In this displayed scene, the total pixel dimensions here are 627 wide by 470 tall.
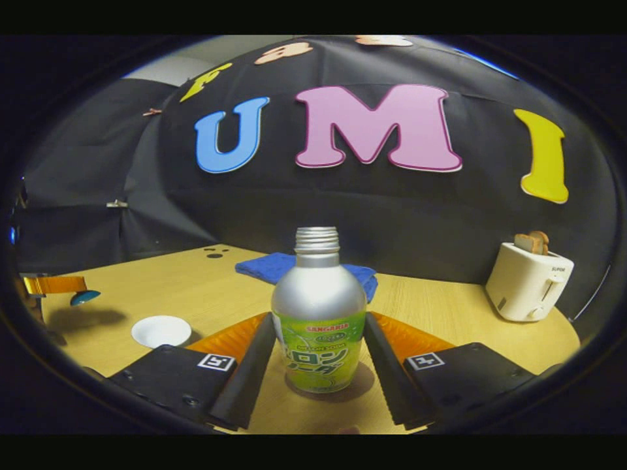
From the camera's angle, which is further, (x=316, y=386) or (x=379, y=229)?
(x=379, y=229)

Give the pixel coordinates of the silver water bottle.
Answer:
(318, 296)

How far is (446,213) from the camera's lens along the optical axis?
0.461 metres

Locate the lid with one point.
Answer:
(85, 296)

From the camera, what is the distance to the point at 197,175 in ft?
2.381

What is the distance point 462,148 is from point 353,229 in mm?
391

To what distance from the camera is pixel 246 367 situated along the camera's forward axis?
0.075 meters

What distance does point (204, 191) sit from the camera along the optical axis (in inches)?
29.04

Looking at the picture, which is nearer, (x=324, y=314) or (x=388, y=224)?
(x=324, y=314)

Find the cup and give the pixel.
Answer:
(161, 331)

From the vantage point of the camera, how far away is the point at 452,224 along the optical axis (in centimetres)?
46.0

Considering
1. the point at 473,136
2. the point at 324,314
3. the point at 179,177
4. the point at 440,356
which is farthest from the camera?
the point at 179,177

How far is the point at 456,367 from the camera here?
0.056 m

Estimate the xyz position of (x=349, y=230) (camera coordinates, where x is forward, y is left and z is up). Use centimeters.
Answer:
(57.1, -9.7, 1.5)

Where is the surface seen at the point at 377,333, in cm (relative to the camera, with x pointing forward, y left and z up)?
(11.0, -3.8, -6.5)

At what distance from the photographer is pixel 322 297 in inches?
4.49

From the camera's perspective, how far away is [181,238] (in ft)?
2.569

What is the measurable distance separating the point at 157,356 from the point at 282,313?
78 millimetres

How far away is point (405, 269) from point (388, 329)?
1.512ft

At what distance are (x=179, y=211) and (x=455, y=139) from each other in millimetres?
977

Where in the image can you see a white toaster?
(527, 281)
